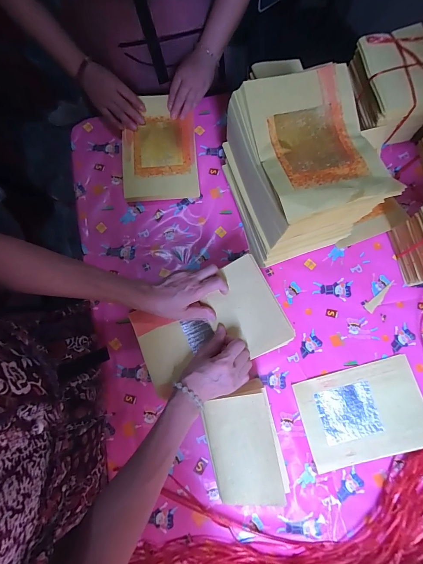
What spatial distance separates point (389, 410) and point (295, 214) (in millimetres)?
432

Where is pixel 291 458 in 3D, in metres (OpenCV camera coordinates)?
(0.147, 0.322, 0.550)

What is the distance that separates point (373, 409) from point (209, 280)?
400mm

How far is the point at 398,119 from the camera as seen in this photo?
1.811 feet

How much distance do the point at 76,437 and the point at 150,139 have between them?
0.570 m

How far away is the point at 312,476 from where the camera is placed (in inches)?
21.43

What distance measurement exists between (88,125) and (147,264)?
352 millimetres

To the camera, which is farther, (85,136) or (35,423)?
(85,136)

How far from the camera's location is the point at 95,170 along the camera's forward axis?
654 millimetres

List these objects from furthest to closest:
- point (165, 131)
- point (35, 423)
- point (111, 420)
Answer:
1. point (165, 131)
2. point (111, 420)
3. point (35, 423)

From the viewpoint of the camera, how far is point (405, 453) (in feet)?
1.780

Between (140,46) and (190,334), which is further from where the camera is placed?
(140,46)

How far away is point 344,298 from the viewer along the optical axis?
596 mm

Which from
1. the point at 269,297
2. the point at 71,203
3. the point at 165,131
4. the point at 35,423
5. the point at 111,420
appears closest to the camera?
the point at 35,423

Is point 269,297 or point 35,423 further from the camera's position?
point 269,297

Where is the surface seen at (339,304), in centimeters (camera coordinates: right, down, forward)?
(25.8, 4.5, 59.7)

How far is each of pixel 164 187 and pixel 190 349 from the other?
1.137 ft

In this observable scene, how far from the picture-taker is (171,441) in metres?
0.401

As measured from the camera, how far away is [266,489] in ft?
1.513

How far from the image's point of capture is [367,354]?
22.68 inches

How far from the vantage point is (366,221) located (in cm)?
61.1

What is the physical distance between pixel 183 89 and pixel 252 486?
73.9cm

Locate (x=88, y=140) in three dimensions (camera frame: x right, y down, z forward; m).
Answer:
(-0.281, -0.326, 0.672)
